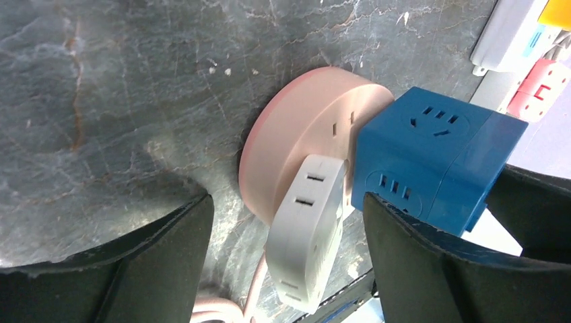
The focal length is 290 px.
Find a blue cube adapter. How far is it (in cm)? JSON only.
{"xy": [437, 142], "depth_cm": 13.0}
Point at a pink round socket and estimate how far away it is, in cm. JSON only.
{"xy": [316, 114], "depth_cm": 12.5}
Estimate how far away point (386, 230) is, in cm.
10.9
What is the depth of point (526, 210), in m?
0.167
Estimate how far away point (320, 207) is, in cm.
11.0
